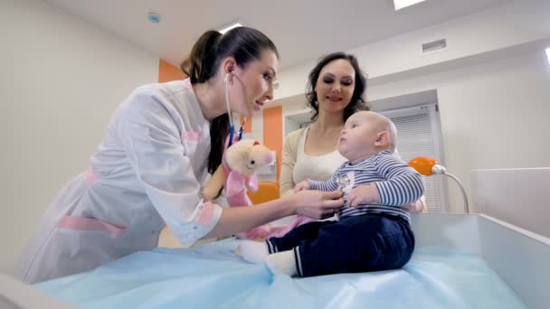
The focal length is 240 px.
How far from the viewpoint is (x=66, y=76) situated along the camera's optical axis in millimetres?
2094

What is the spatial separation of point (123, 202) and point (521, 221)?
4.44 feet

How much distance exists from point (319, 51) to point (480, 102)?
163cm

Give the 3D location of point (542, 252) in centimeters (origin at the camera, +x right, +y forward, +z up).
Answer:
(48, 43, -18)

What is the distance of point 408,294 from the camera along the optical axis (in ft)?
1.65

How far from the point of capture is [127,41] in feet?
8.44

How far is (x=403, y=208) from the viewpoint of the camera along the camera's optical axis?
76 centimetres

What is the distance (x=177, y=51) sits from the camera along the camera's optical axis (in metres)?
2.78

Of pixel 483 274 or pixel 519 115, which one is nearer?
pixel 483 274

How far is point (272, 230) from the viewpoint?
0.91m

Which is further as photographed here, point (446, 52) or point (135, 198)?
point (446, 52)

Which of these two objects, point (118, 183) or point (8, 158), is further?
point (8, 158)

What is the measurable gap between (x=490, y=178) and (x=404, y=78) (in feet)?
6.15

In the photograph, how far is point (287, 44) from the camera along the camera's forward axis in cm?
264

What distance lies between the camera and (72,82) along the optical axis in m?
2.13

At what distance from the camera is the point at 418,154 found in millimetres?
2730

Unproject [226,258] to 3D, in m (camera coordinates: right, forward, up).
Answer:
(-0.16, 0.78, -0.34)

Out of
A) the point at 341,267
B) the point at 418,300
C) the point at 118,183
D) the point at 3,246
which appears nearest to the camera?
the point at 418,300

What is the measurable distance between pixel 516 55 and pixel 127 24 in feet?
11.8

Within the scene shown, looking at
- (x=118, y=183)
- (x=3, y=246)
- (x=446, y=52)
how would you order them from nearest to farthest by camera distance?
1. (x=118, y=183)
2. (x=3, y=246)
3. (x=446, y=52)

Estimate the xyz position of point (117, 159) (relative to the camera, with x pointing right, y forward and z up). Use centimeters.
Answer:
(-50, 75, -2)

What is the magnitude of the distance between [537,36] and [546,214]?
77.1 inches

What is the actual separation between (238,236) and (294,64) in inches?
102
